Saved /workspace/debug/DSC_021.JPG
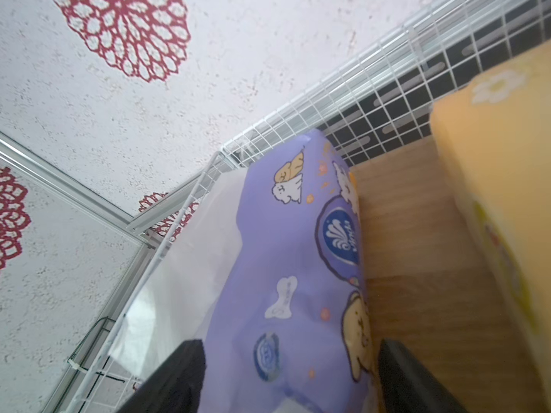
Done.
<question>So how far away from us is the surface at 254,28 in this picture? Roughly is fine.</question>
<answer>30 cm</answer>
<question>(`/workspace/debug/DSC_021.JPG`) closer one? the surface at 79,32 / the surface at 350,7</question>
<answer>the surface at 350,7</answer>
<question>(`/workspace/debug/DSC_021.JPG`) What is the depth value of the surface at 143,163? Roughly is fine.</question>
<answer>51 cm</answer>
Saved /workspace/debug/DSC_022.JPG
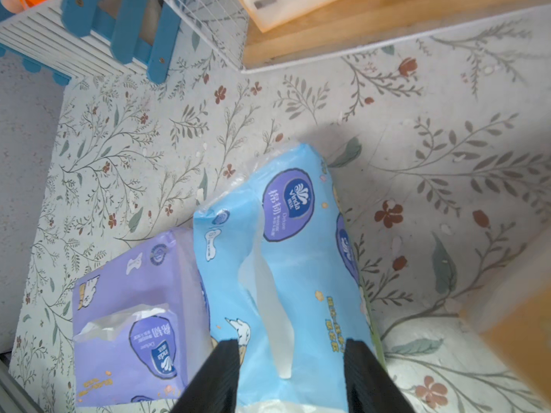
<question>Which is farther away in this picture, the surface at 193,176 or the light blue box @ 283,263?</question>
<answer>the surface at 193,176</answer>
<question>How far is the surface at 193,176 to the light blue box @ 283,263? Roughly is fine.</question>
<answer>16 cm</answer>
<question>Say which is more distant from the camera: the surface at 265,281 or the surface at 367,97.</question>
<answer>the surface at 367,97</answer>
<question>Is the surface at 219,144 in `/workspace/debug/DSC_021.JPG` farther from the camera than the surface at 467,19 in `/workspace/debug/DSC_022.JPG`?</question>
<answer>yes</answer>
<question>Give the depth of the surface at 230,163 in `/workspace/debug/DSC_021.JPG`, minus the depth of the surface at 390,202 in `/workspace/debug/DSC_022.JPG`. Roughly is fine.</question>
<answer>28 cm</answer>
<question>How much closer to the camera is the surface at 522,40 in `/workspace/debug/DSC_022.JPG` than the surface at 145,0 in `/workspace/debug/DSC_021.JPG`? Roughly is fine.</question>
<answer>17 cm</answer>
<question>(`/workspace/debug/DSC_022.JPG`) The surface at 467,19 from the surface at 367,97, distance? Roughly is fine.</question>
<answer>7 cm</answer>
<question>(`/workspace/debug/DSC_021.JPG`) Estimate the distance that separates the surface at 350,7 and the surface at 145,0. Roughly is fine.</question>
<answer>23 cm</answer>
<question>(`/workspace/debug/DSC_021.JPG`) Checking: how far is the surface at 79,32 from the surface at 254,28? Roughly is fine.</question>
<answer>24 cm</answer>
